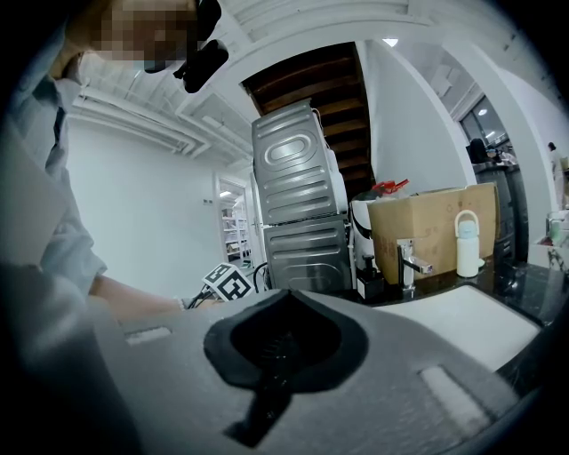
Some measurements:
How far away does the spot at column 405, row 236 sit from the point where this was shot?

40.9 cm

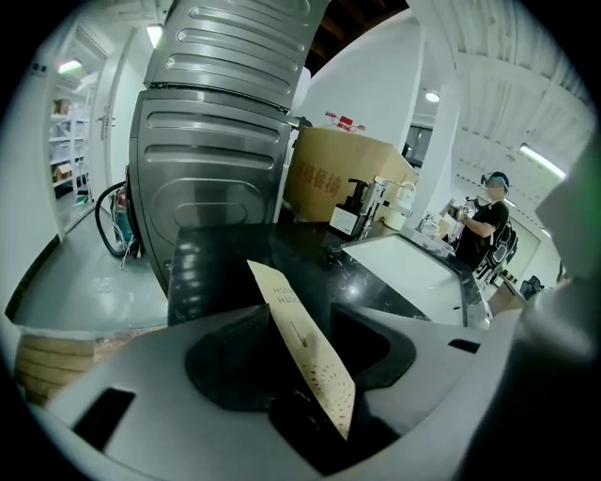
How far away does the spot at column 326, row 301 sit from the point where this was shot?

16.9 cm

